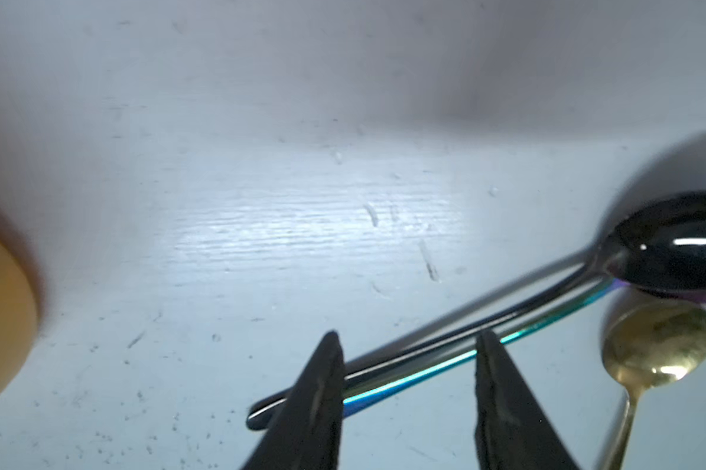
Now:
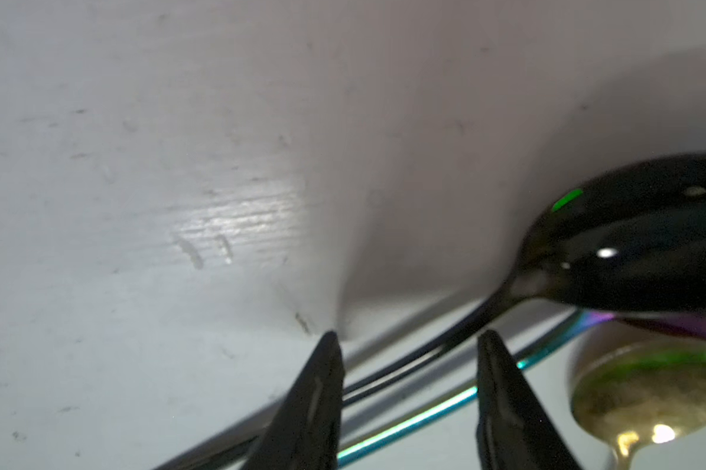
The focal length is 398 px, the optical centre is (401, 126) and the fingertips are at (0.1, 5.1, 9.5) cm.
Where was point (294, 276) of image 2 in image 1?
[433, 238]
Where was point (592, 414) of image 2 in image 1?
[615, 362]
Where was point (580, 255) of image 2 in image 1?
[636, 249]
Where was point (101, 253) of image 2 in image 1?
[318, 208]
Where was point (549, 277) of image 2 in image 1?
[615, 262]
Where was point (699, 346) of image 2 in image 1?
[689, 308]
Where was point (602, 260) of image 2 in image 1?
[649, 253]
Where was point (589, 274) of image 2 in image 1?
[638, 262]
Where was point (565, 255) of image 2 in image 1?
[628, 249]
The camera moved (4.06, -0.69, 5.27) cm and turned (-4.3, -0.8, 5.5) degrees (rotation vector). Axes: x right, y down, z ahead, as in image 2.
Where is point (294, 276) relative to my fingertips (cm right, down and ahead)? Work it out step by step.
Match in image 1: (433, 238)
Lens distortion: small
With the camera's turn undone = (433, 238) rotated by (4.3, 0.8, -5.5) degrees = (447, 203)
Disparity in x = 447 − 294 = 153 px
Pixels from centre = 447 − 401 = 46 px
Depth = (focal length × move right − pixels from centre × move ahead) / disparity = (398 × 4.06 − 46 × 5.27) / 153 = (1615.88 − 242.42) / 153 = 1373.46 / 153 = 9.0 cm
Right of the camera ≈ -2.4 cm
Down from the camera ≈ 3.2 cm
Offset = (right, down, depth) − fingertips = (-2.4, 3.2, 9.0) − (0.1, 5.1, 9.5) = (-2.5, -1.9, -0.5) cm
Between the fingers? no
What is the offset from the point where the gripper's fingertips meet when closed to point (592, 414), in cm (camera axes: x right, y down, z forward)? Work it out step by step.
Match in image 1: (615, 362)
Lens distortion: small
With the camera's turn undone = (615, 362) rotated by (4.3, 0.8, -5.5) degrees = (633, 304)
Disparity in y = 304 − 414 = -110 px
Pixels from centre = 304 − 126 = 178 px
Depth = (focal length × move down − pixels from centre × move ahead) / disparity = (398 × (-0.69) − 178 × 5.27) / (-110) = (-274.62 − 938.06) / (-110) = -1212.68 / (-110) = 11.0 cm
Right of the camera ≈ 5.3 cm
Down from the camera ≈ 7.5 cm
Offset = (right, down, depth) − fingertips = (5.3, 7.5, 11.0) − (0.1, 5.1, 9.5) = (5.2, 2.4, 1.5) cm
Between the fingers? no
